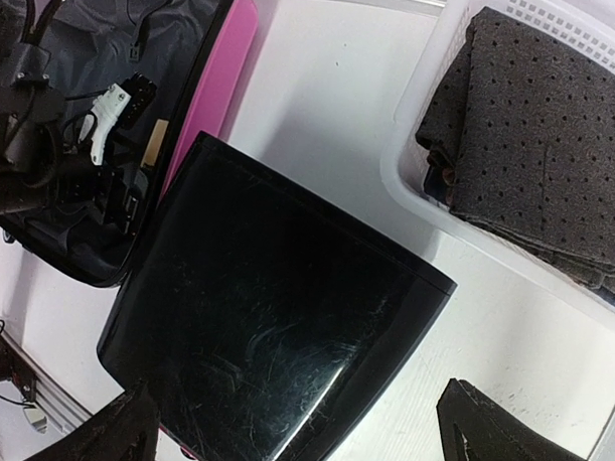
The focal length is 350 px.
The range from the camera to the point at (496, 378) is 31 cm.
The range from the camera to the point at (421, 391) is 33 cm.
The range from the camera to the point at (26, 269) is 50 cm.
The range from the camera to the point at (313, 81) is 39 cm.
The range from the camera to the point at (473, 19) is 25 cm.
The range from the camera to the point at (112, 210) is 30 cm.
